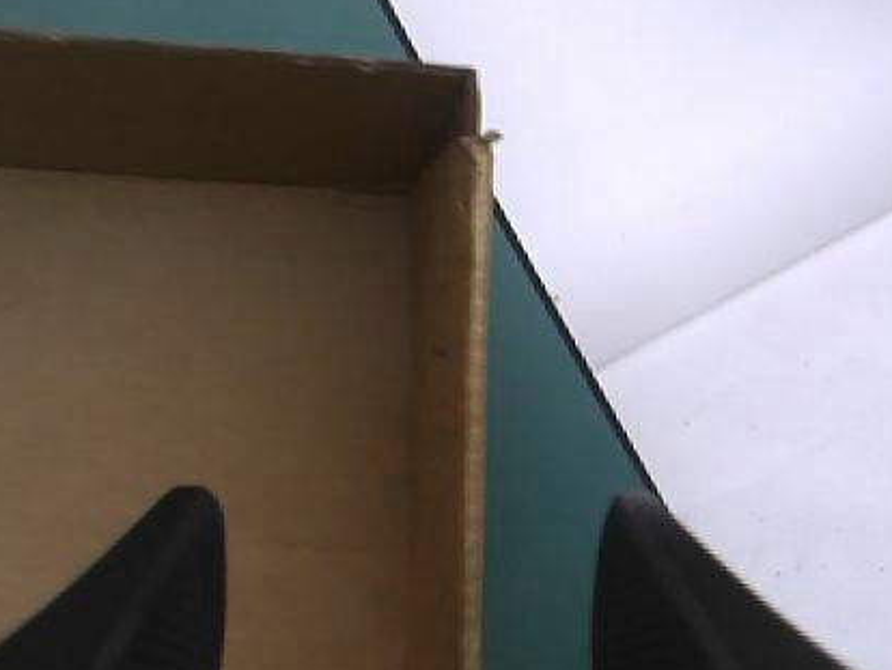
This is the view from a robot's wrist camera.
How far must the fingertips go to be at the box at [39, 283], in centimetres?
17.3 cm
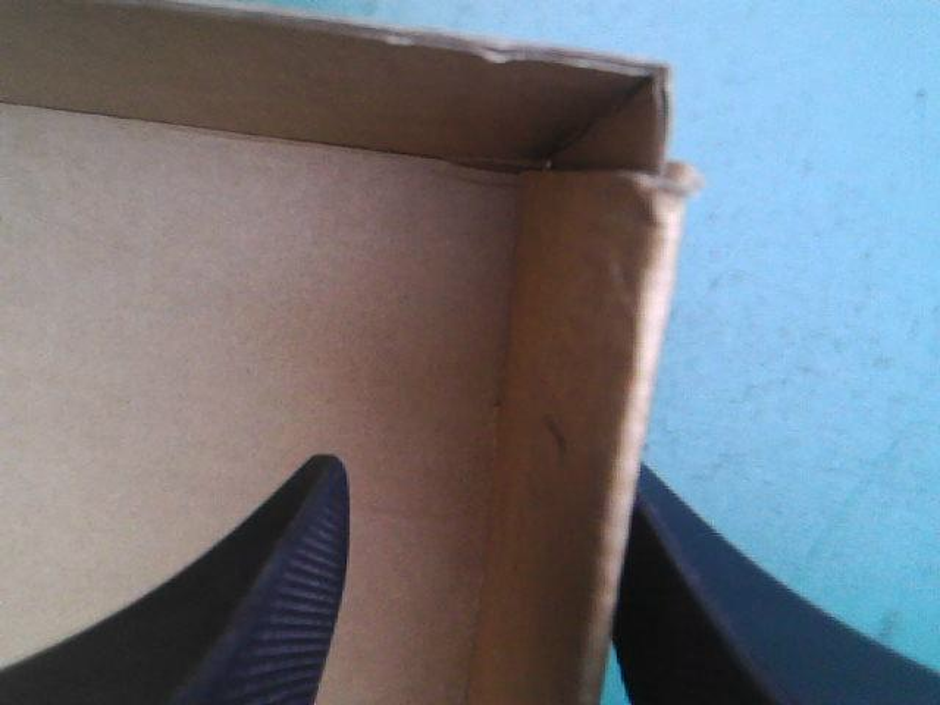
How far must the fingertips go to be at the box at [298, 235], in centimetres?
9.3 cm
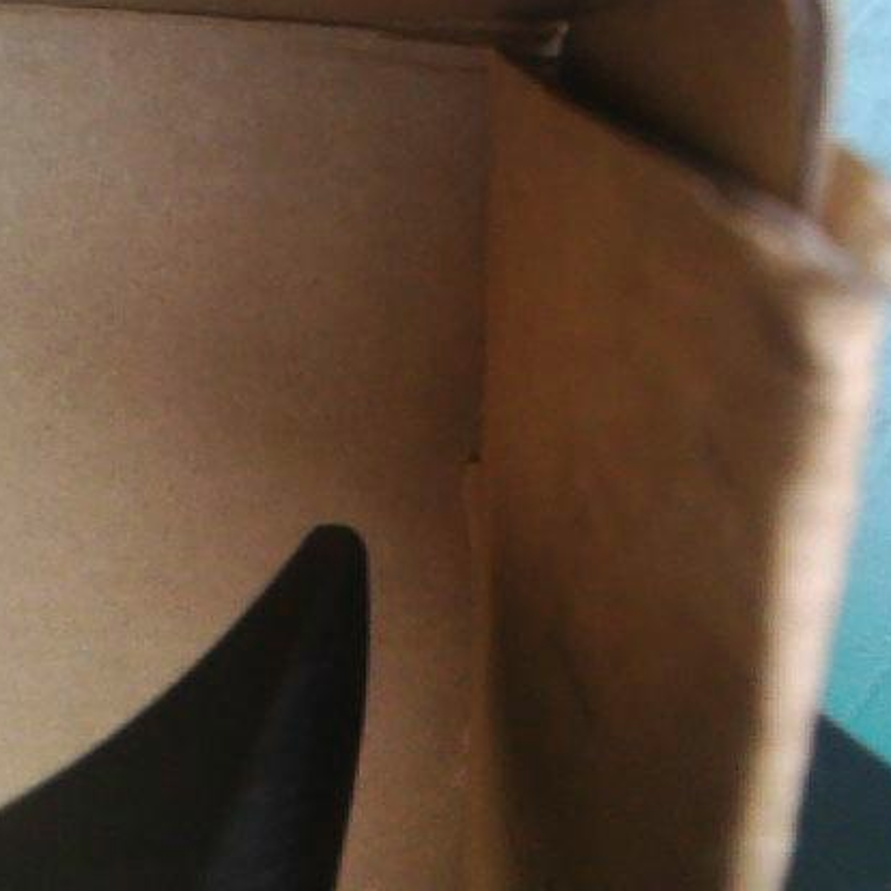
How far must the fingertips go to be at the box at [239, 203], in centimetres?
6.3 cm
